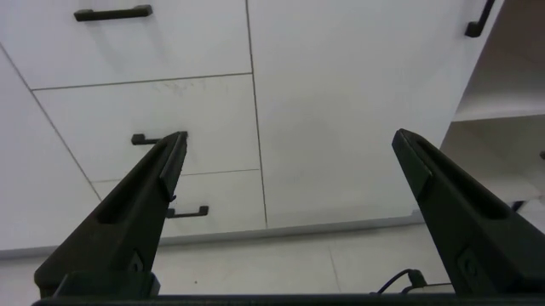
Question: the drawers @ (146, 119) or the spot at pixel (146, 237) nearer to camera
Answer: The spot at pixel (146, 237).

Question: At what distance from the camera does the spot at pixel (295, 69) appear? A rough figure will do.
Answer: 0.46 meters.

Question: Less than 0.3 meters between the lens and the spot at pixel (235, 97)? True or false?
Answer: False.

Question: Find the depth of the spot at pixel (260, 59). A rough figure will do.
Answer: 0.45 meters.

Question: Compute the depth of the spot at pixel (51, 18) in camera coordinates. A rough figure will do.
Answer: 0.40 meters.

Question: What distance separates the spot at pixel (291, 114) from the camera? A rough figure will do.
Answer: 0.51 meters.

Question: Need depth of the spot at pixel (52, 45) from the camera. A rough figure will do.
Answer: 0.42 meters.

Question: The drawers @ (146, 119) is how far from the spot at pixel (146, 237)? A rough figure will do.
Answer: 0.46 meters.

